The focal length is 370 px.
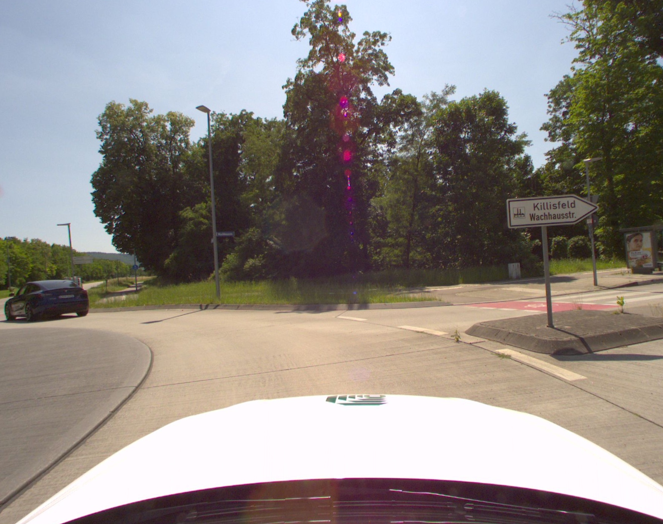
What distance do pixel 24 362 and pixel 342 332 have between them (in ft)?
18.6

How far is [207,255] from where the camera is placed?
38.2m

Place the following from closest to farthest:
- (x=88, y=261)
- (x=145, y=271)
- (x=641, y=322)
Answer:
(x=641, y=322) → (x=88, y=261) → (x=145, y=271)

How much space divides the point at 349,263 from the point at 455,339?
1895 cm

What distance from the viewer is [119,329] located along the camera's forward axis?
34.5ft

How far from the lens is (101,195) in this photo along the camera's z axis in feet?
144

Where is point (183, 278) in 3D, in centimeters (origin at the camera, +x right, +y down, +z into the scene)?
(-1537, 161, 3929)

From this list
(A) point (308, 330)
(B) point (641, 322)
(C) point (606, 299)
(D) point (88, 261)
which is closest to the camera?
(B) point (641, 322)

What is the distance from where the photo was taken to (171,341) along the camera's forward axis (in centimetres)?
810

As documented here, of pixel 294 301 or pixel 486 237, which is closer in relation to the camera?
pixel 294 301

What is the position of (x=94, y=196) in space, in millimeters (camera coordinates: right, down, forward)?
(-26411, -7267, 42330)

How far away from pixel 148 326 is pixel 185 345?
389 cm

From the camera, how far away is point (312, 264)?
27.0 meters

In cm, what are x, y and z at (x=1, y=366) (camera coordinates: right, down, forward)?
(-538, 169, 633)

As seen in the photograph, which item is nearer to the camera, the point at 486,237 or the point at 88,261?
the point at 486,237

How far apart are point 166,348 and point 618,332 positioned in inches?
315

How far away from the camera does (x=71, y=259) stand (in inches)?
907

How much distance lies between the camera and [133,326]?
36.1 feet

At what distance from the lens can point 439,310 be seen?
10832 mm

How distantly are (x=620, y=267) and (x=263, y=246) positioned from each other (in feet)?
86.8

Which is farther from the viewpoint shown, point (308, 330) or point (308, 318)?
point (308, 318)

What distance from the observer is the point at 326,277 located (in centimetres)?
2404

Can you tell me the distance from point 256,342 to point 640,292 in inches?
506
